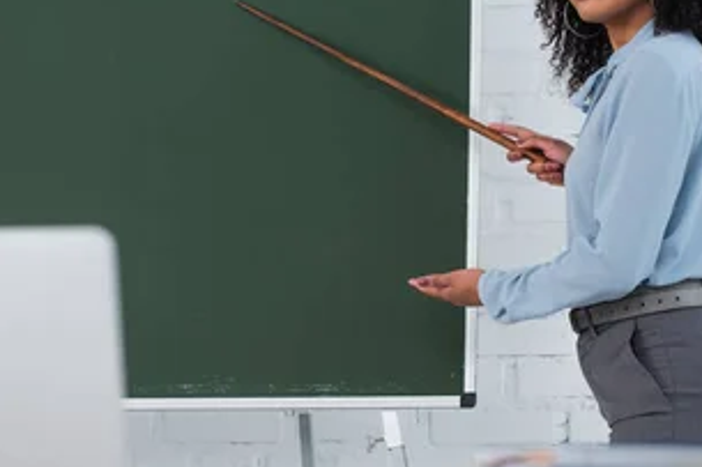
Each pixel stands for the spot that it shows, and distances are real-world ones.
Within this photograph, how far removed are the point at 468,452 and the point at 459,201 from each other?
547 millimetres

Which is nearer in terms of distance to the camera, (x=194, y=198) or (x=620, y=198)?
(x=620, y=198)

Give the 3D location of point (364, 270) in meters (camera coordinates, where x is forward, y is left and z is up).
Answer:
(2.49, -0.02, -0.06)

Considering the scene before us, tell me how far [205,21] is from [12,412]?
1.89m

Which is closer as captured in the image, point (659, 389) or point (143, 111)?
point (659, 389)

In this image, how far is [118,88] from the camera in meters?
2.66

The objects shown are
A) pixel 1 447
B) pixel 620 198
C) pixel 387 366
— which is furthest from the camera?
pixel 387 366

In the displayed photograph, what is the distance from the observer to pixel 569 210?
216 centimetres

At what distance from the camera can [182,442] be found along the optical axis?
2.94 m

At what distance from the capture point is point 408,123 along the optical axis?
251 centimetres

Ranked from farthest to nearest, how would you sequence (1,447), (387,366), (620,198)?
(387,366) > (620,198) > (1,447)

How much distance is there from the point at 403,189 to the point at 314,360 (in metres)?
0.30

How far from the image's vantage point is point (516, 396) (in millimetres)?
2771

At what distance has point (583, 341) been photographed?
2.16 m

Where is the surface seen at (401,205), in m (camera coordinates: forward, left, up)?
(2.48, -0.08, 0.04)

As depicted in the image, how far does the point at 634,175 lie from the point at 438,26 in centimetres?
63

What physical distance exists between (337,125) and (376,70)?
11cm

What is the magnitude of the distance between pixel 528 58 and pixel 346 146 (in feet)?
1.48

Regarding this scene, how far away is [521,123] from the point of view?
2802 mm

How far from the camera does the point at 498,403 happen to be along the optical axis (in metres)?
2.78

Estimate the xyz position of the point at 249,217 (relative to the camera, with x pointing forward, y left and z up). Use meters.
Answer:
(2.55, 0.16, 0.03)

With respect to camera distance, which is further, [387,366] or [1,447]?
[387,366]

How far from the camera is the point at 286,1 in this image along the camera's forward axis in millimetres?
2610
